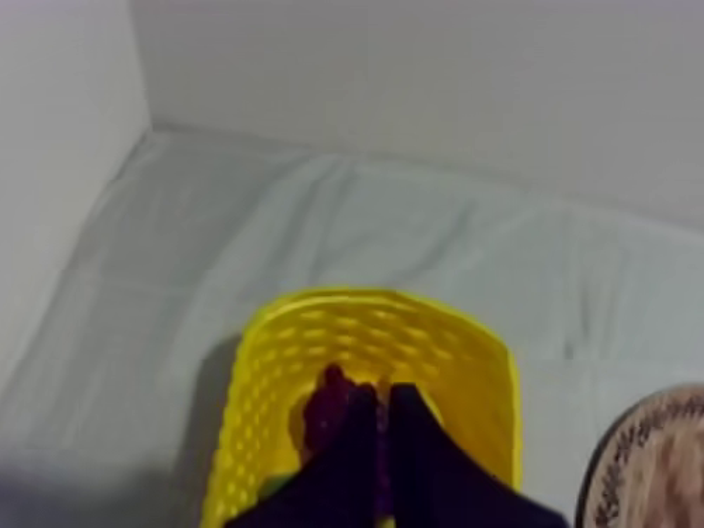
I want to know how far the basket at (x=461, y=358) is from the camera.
16.1 inches
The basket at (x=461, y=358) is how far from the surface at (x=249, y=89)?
16.2 inches
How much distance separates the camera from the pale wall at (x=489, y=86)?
21.6 inches
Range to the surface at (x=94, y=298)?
20.3 inches
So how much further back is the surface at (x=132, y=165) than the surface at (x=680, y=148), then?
4.2 inches
